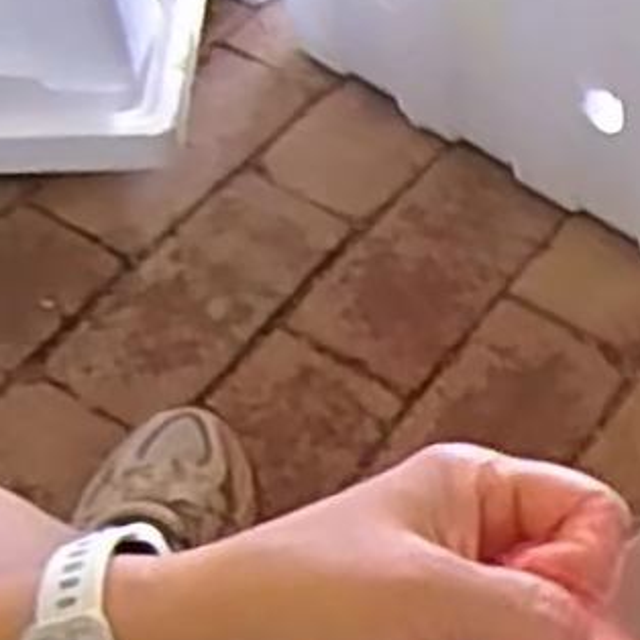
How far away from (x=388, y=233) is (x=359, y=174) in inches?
2.58

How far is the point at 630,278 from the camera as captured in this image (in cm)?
107.9

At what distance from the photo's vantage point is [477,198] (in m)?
1.131

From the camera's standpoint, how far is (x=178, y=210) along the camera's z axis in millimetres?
1125

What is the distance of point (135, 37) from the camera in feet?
3.435

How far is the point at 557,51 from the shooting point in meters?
1.013

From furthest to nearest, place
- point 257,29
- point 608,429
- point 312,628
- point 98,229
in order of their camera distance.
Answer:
point 257,29 > point 98,229 > point 608,429 > point 312,628

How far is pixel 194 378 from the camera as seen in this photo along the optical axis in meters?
1.059

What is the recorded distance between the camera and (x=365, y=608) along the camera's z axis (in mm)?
335

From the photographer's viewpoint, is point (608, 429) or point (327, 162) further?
point (327, 162)

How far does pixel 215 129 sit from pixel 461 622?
34.29 inches

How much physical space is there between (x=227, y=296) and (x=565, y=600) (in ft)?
2.490

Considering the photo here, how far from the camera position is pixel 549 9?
0.993m

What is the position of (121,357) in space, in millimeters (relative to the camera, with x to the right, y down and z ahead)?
(-139, 25, 1057)

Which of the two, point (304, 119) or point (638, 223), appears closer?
point (638, 223)

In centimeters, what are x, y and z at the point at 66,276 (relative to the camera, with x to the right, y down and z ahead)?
(-18.5, -3.4, 109.1)

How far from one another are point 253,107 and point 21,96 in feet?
0.630

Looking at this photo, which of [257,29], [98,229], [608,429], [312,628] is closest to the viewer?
[312,628]

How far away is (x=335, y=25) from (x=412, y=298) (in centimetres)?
24.7

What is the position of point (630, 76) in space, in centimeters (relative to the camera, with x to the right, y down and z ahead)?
(21.5, -16.8, 97.7)

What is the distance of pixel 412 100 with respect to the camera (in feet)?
3.814

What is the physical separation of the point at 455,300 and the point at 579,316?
95mm

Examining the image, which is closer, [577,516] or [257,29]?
[577,516]
